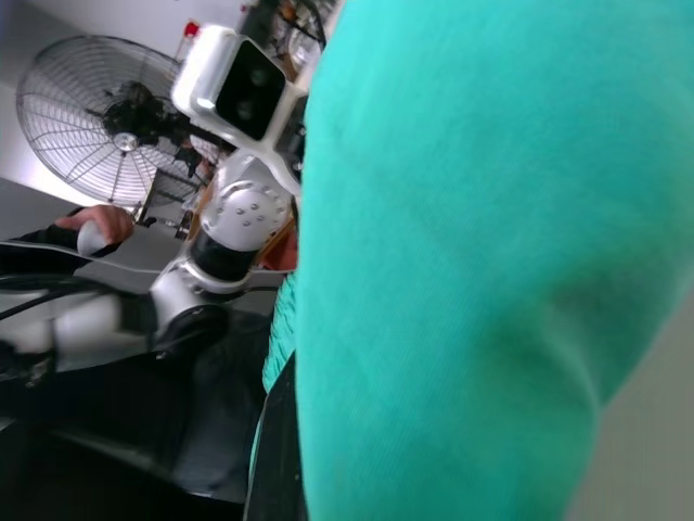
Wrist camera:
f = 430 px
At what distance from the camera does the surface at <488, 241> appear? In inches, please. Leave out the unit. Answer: 2.5
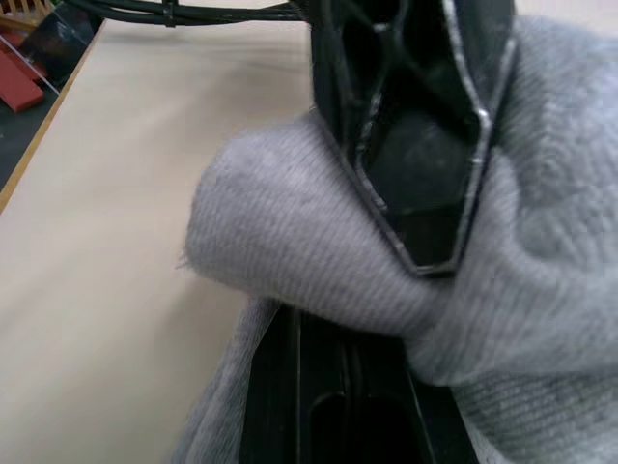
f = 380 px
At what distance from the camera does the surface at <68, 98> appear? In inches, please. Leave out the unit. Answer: 6.2
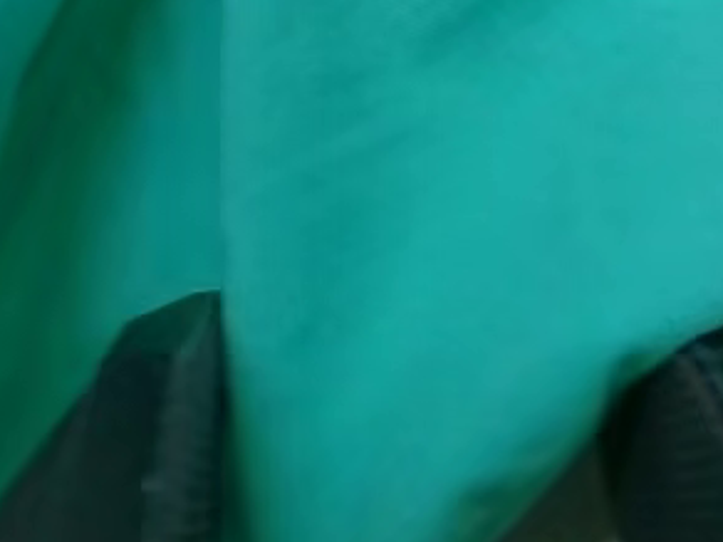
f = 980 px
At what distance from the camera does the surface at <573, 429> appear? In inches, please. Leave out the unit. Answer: 3.0
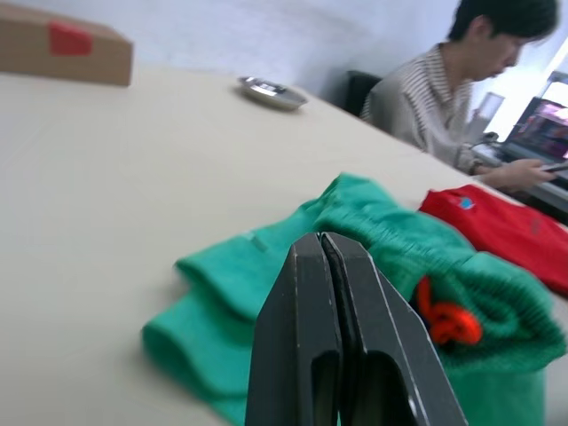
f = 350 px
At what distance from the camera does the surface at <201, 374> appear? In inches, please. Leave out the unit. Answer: 5.4
